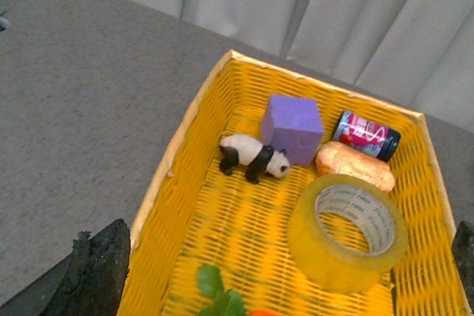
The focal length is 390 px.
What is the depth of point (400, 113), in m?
0.52
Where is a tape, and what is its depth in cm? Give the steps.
Pixel: (344, 269)
Opposite edges: (303, 192), (383, 272)
Size in the image = √((383 − 303)² + (272 − 192)²) = 113 px
True size ≈ 10.2 cm
Distance = focal length × true size ÷ size in the image = 390 × 10.2 ÷ 113 = 35.2 cm
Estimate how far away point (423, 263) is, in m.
0.38
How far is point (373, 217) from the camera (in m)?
0.41
